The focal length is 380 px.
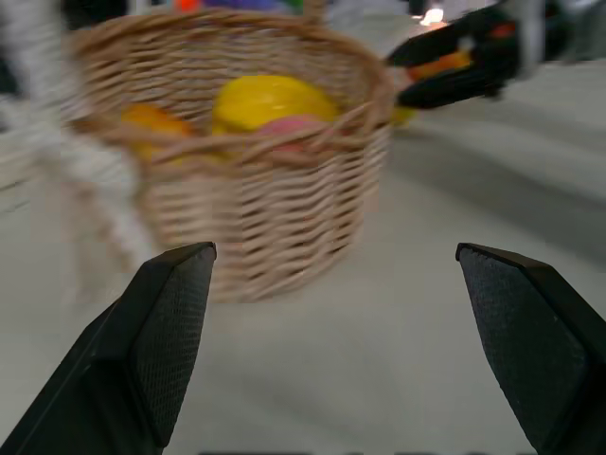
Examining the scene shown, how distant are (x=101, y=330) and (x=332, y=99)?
25.5cm

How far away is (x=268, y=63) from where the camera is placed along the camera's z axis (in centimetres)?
30.0

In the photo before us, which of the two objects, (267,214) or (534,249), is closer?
(267,214)

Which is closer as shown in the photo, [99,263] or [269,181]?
[269,181]

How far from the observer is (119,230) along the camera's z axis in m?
0.177

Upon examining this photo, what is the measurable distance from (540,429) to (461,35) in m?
0.311

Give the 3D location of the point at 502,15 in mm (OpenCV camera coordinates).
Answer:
(147, -156, 271)

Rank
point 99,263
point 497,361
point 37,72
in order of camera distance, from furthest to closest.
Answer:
point 99,263
point 37,72
point 497,361

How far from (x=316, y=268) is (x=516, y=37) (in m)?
0.222

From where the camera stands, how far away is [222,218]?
0.562ft

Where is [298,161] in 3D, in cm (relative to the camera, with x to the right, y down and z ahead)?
(-0.2, -2.9, 16.1)

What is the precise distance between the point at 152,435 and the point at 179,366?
1.3 cm

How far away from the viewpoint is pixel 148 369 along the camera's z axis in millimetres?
63

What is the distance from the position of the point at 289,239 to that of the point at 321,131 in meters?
0.059

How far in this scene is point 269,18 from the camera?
281 mm

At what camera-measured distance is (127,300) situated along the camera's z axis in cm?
6.7

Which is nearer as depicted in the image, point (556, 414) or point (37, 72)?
point (556, 414)

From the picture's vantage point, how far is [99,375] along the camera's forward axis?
57mm

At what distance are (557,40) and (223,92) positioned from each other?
0.241 meters

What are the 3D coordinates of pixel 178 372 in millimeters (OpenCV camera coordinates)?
(-25, 29, 76)

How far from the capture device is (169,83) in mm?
293

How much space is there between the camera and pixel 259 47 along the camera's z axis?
0.967ft

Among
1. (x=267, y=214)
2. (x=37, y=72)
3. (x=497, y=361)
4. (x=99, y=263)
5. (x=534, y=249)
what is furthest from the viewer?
(x=534, y=249)
